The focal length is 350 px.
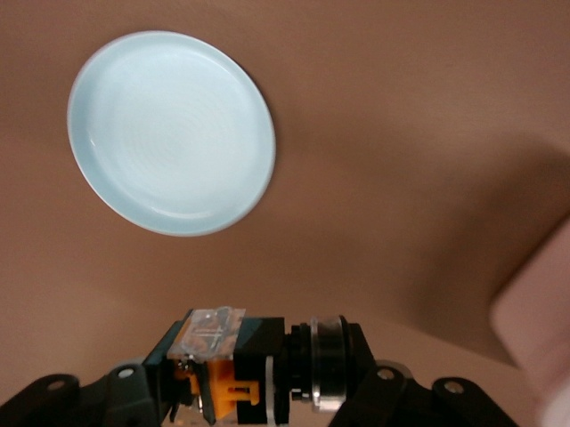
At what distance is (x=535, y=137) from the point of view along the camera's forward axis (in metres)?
0.339

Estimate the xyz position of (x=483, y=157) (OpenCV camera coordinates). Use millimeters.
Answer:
(197, -60, 347)

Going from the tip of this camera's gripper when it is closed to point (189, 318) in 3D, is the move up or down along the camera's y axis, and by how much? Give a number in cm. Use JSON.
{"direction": "up", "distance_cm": 2.1}

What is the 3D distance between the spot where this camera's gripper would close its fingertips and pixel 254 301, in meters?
0.255

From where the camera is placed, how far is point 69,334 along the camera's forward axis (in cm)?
42.9

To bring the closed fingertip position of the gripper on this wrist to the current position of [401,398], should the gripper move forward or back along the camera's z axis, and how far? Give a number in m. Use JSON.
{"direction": "back", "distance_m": 0.064}

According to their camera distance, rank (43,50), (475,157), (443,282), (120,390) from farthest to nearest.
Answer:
(443,282), (475,157), (43,50), (120,390)

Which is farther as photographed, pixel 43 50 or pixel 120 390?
pixel 43 50

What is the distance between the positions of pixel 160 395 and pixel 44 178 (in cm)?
31.8

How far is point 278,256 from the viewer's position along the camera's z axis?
0.389 m

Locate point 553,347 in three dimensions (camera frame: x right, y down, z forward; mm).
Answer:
(249, 122, 321)

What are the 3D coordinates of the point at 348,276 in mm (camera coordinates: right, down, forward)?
(71, 69, 402)

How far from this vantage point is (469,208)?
0.370 meters

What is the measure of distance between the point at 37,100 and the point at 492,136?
43.3 cm

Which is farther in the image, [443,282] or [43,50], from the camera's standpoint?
[443,282]

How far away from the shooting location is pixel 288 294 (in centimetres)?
41.1

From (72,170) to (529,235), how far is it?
49.3cm

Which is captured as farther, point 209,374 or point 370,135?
point 370,135

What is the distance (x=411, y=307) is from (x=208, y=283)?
24.8 cm

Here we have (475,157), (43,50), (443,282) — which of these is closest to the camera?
(43,50)

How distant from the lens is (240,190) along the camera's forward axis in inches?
13.60

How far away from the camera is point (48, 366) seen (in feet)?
1.483

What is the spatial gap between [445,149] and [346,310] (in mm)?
218

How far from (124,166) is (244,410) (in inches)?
11.31

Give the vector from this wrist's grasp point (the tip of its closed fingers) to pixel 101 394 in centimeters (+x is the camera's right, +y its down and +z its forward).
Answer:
(-4.7, -0.7, -5.8)

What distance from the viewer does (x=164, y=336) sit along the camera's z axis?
0.457ft

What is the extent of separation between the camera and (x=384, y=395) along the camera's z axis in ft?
0.324
